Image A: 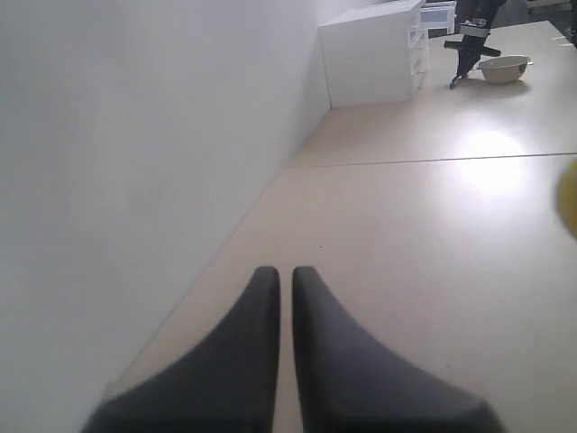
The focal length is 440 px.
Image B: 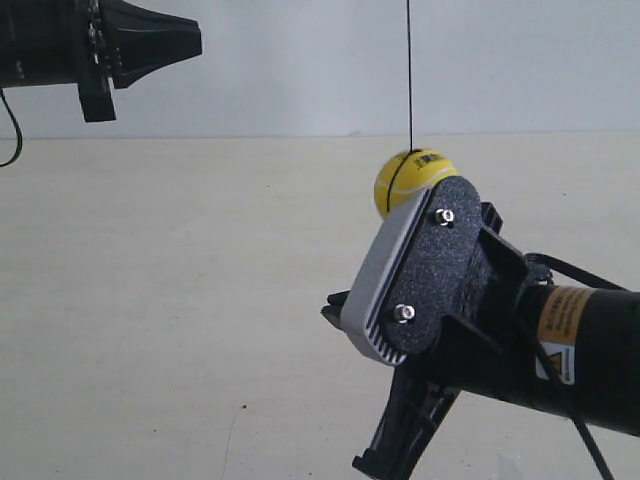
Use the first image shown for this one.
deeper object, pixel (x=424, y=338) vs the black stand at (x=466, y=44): black stand at (x=466, y=44)
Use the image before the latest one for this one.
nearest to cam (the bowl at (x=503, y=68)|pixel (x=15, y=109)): pixel (x=15, y=109)
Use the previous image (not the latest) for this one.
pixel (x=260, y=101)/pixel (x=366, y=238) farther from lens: pixel (x=260, y=101)
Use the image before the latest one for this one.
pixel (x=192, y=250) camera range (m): 0.63
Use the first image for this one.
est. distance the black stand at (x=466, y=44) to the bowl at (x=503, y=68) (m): 0.14
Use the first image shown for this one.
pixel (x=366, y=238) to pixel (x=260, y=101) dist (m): 0.34
